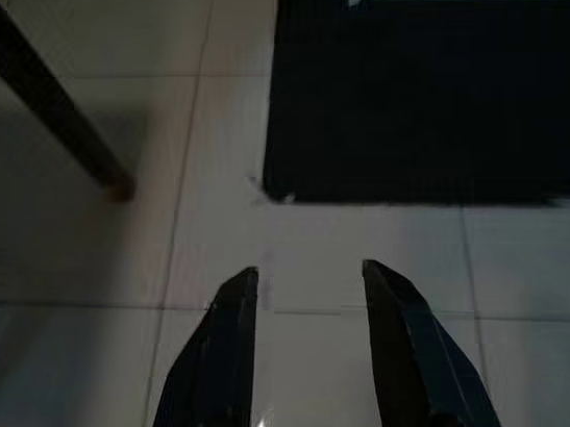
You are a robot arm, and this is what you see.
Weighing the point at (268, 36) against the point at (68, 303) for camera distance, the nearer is the point at (68, 303).
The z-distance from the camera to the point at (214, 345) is 7.6 centimetres.
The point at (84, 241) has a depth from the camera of 80.3 centimetres.
